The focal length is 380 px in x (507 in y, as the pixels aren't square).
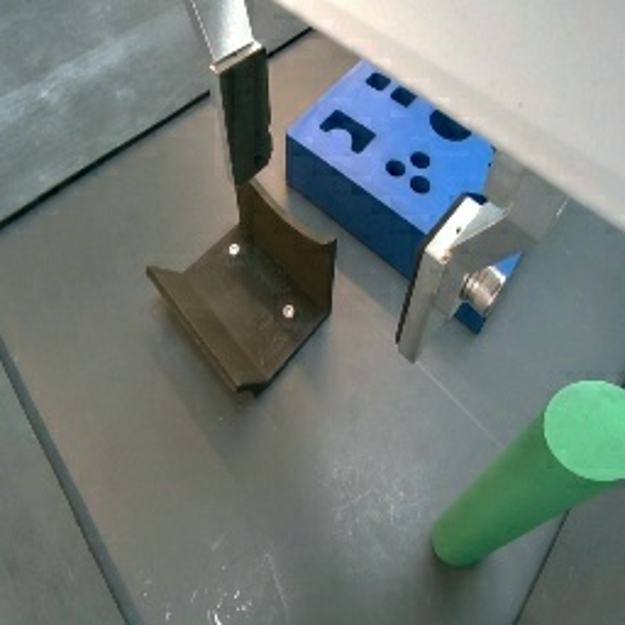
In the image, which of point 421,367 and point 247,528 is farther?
point 421,367

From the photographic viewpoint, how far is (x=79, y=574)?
9.36 inches

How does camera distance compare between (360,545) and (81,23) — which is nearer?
(360,545)

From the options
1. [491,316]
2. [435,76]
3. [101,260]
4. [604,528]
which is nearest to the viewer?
[435,76]

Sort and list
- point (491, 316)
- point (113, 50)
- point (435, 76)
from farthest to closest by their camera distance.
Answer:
point (113, 50)
point (491, 316)
point (435, 76)

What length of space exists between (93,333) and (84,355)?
17mm

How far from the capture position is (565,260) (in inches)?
14.74

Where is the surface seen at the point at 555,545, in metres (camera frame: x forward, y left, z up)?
(0.254, -0.168, -0.118)

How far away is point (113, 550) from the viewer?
0.853ft

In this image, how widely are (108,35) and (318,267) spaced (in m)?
0.471

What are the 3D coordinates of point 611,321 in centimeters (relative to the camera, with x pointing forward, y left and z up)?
(34.4, -27.9, -0.6)

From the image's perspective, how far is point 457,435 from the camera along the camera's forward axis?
0.297 metres

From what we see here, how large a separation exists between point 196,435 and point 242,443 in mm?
37

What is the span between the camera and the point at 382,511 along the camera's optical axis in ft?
0.895

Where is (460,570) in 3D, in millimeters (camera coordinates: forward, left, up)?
(256, -105, -131)

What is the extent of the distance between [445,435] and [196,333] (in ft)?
0.666

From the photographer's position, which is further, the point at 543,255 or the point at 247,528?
the point at 543,255

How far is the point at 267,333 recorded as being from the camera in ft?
1.079

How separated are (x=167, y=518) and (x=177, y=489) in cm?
1.6

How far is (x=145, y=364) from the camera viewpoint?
12.65 inches

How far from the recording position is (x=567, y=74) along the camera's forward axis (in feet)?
0.197

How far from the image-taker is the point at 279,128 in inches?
18.10

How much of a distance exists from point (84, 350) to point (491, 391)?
1.137 ft
